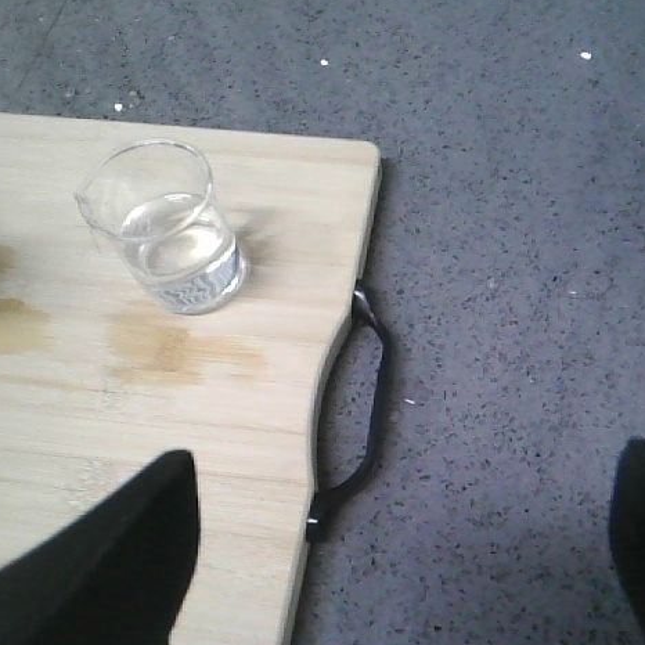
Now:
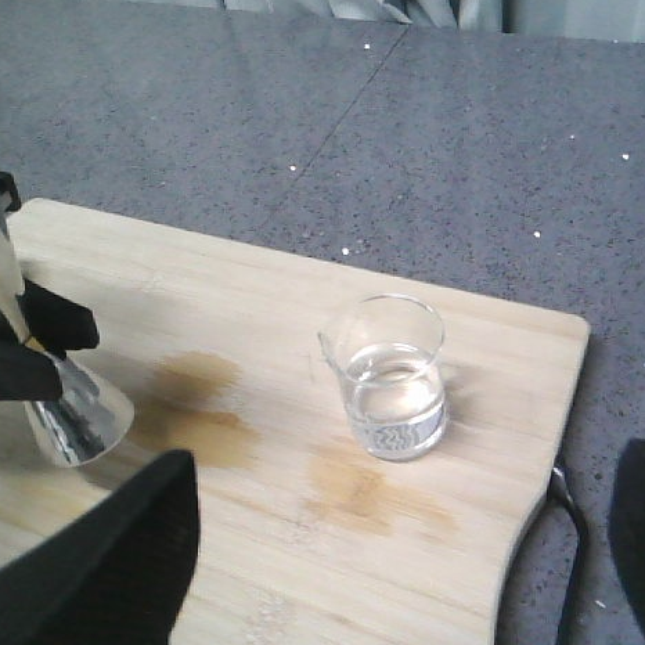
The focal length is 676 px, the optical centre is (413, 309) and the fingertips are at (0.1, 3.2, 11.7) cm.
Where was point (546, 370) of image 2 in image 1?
[339, 200]
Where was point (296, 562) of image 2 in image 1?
[110, 426]
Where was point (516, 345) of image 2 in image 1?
[309, 180]
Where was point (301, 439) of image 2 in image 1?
[95, 311]
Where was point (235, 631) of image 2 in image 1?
[58, 501]
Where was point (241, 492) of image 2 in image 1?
[40, 373]
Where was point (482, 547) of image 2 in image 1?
[292, 375]
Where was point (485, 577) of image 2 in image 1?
[297, 400]
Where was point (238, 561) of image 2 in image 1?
[49, 438]
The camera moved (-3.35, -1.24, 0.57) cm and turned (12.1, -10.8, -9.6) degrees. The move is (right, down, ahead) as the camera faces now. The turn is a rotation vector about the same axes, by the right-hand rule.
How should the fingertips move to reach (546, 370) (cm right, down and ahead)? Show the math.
Same point in image 1: (339, 200)
Lens distortion: small
With the camera's turn undone = (339, 200) rotated by (-12.1, 10.8, 9.6) degrees = (474, 344)
Shift in x = 474 - 546 = -72 px
Pixels from centre = 474 - 413 = 61 px
Depth = (focal length · move right - pixels from centre · move ahead) / shift = (676 · (-3.35) - 61 · 0.57) / (-72) = (-2264.6 - 34.77) / (-72) = -2299.37 / (-72) = 31.9 cm
Right of the camera = (x - centre x) · depth / focal length = (546 - 413) · 31.9 / 676 = 6.3 cm
Down from the camera = (y - centre y) · depth / focal length = (370 - 309) · 31.9 / 676 = 2.9 cm
From the fingertips = (right, down, depth) - fingertips = (6.3, 2.9, 31.9) - (0.1, 3.2, 11.7) = (6.2, -0.3, 20.2) cm
Between the fingers? no
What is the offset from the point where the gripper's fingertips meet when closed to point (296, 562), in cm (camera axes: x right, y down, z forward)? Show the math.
Same point in image 1: (110, 426)
Lens distortion: small
With the camera's turn undone = (110, 426) rotated by (-12.1, 10.8, 9.6) degrees = (215, 525)
Shift in x = 215 - 296 = -81 px
Pixels from centre = 215 - 413 = -198 px
Depth = (focal length · move right - pixels from centre · move ahead) / shift = (676 · (-3.35) - (-198) · 0.57) / (-81) = (-2264.6 - (-112.86)) / (-81) = -2151.74 / (-81) = 26.6 cm
Right of the camera = (x - centre x) · depth / focal length = (296 - 413) · 26.6 / 676 = -4.6 cm
Down from the camera = (y - centre y) · depth / focal length = (562 - 309) · 26.6 / 676 = 10.0 cm
From the fingertips = (right, down, depth) - fingertips = (-4.6, 10.0, 26.6) - (0.1, 3.2, 11.7) = (-4.7, 6.8, 14.9) cm
Between the fingers? no
